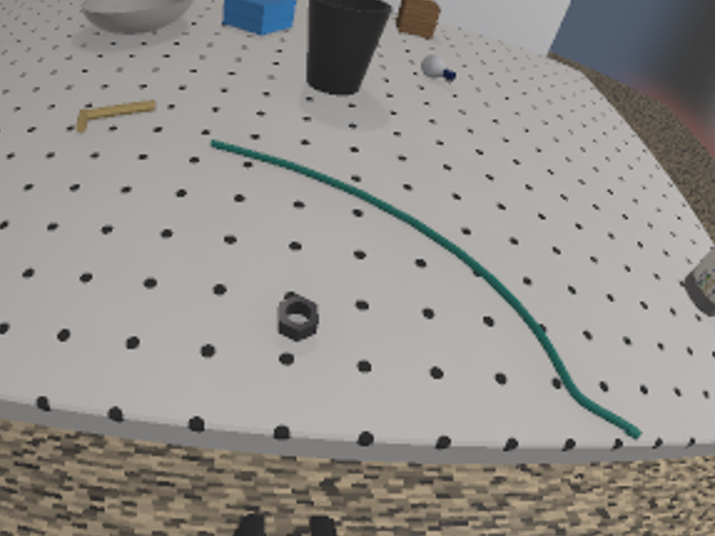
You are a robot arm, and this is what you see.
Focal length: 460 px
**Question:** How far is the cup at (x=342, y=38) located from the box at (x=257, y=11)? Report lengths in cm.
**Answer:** Looks like 18.0 cm.

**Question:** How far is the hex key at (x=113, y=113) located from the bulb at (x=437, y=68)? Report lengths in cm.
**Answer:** Looks like 33.0 cm.

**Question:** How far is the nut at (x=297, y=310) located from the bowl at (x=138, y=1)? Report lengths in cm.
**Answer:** Looks like 52.5 cm.

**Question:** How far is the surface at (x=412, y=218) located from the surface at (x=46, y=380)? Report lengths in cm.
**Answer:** Looks like 23.2 cm.

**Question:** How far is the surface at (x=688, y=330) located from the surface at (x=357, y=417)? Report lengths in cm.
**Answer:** Looks like 29.4 cm.

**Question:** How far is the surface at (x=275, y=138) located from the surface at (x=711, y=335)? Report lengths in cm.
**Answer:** Looks like 39.5 cm.

